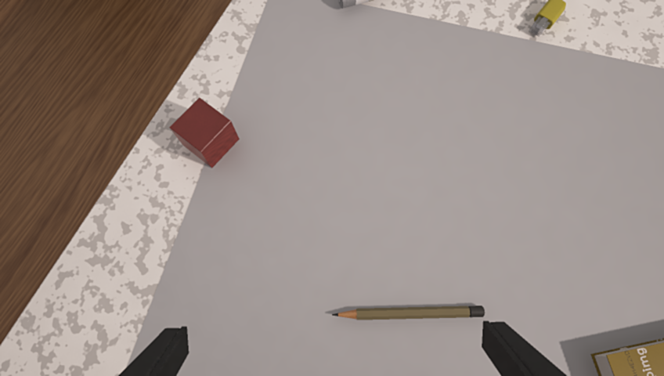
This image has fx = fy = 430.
Check if the block at <205, 132> is closer to camera than the plug at <547, 16>.
Options: No | Yes

Yes

closer to camera: the spot at <207, 88> or the spot at <491, 301>?
Options: the spot at <207, 88> | the spot at <491, 301>

the spot at <491, 301>

Given 80cm, is the pencil at <413, 312> nearer the camera than that?
Options: Yes | No

Yes

Checking: how far is the spot at <109, 170> from my camera right now?
Options: 87cm | 123cm | 62cm

123cm

